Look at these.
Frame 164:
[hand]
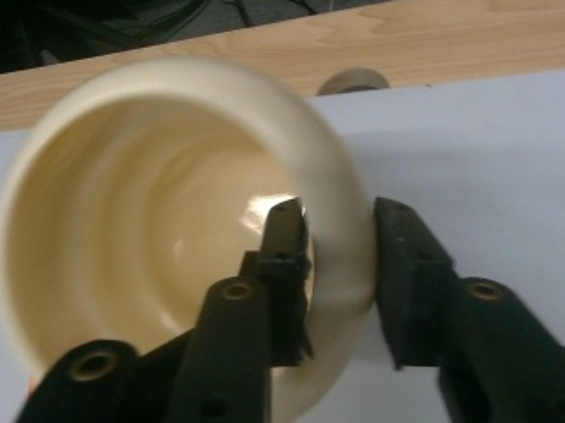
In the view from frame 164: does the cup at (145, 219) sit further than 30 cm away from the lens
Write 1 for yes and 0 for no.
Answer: 0
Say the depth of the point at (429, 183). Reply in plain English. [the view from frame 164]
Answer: The estimated depth of the point at (429, 183) from the camera is 18.5 cm.
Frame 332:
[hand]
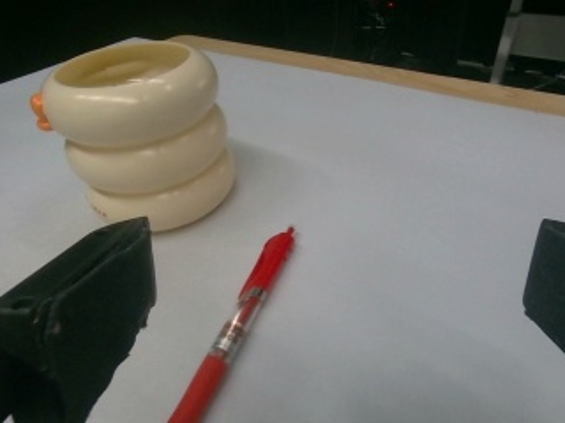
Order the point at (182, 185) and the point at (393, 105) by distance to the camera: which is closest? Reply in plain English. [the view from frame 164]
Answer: Of the point at (182, 185) and the point at (393, 105), nearest the camera position is the point at (182, 185).
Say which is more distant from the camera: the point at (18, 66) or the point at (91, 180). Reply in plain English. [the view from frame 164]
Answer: Between the point at (18, 66) and the point at (91, 180), the greater distance from the camera belongs to the point at (18, 66).
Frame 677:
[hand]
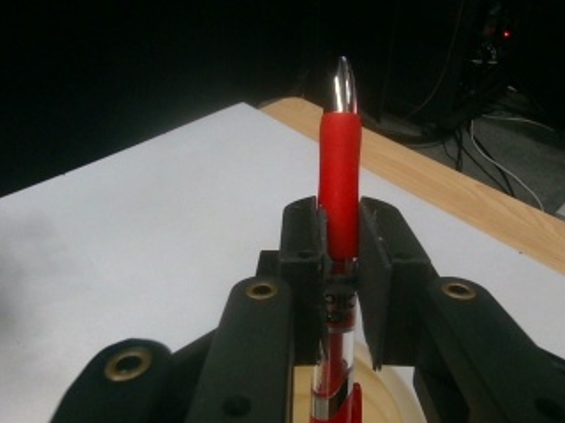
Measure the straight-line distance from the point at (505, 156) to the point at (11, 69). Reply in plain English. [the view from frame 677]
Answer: Measured point to point, the point at (505, 156) and the point at (11, 69) are 163.0 cm apart.
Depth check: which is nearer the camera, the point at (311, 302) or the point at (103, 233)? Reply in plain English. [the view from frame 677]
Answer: Of the point at (311, 302) and the point at (103, 233), the one in front from the camera's view is the point at (311, 302).
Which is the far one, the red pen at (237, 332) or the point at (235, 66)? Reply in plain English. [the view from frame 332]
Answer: Given the red pen at (237, 332) and the point at (235, 66), the farther one from the lens is the point at (235, 66).
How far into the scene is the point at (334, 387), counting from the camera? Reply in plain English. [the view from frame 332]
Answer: Relative to the camera, the point at (334, 387) sits at a depth of 17.0 cm.
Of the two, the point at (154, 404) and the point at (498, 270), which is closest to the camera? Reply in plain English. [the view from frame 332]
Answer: The point at (154, 404) and the point at (498, 270) differ in depth, and the closer of them is the point at (154, 404).
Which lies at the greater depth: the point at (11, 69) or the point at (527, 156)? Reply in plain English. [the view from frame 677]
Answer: Looking at the point at (11, 69) and the point at (527, 156), the one further back is the point at (527, 156).
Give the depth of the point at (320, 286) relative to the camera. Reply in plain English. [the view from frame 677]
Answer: The point at (320, 286) is at a depth of 7.6 cm.
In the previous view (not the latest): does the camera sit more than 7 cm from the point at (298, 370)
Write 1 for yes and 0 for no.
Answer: 1
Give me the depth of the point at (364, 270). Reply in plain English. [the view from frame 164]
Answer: The estimated depth of the point at (364, 270) from the camera is 9.3 cm.
